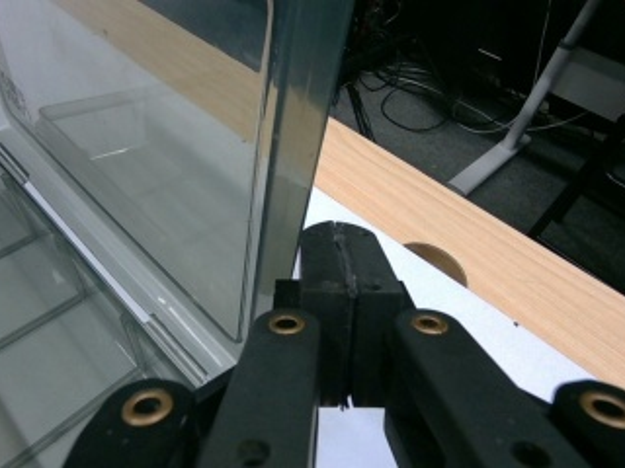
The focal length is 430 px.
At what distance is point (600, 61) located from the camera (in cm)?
119.8

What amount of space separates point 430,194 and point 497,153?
50.40 inches

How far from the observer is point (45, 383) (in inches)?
6.46

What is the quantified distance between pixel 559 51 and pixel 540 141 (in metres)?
0.426

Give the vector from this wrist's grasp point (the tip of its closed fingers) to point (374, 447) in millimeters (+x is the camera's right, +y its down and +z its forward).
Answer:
(19, 78, 56)

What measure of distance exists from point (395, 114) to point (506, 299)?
1413mm

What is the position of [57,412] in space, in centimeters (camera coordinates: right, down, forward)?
(-9.7, 6.8, 15.8)

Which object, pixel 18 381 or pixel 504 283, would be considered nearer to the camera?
pixel 18 381

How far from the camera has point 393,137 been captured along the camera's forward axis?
58.07 inches

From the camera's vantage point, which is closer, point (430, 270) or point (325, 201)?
point (430, 270)

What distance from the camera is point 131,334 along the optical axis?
166 millimetres

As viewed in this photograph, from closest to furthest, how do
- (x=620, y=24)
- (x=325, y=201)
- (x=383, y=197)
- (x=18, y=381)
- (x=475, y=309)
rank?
(x=18, y=381), (x=475, y=309), (x=325, y=201), (x=383, y=197), (x=620, y=24)

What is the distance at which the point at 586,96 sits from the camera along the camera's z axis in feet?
4.161

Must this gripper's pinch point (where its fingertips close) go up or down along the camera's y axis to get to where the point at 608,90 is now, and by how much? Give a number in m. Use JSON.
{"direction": "up", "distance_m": 0.414}

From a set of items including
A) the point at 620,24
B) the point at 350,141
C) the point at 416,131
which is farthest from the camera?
the point at 416,131

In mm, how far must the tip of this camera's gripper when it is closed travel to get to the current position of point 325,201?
150

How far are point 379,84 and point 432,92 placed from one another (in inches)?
8.46

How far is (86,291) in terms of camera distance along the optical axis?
19.3 cm

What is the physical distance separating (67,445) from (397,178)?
0.853ft

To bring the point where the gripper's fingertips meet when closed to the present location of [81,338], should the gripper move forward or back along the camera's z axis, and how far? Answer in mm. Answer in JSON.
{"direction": "forward", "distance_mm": 65}

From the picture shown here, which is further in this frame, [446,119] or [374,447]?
[446,119]

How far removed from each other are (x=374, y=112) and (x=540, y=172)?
0.605m

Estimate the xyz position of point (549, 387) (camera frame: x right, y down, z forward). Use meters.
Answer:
(0.108, 0.070, 0.195)

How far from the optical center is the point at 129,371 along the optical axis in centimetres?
17.2

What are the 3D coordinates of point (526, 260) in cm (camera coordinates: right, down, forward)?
(14.2, 1.7, 28.5)

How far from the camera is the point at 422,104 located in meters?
1.650

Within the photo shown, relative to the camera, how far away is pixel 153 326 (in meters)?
0.143
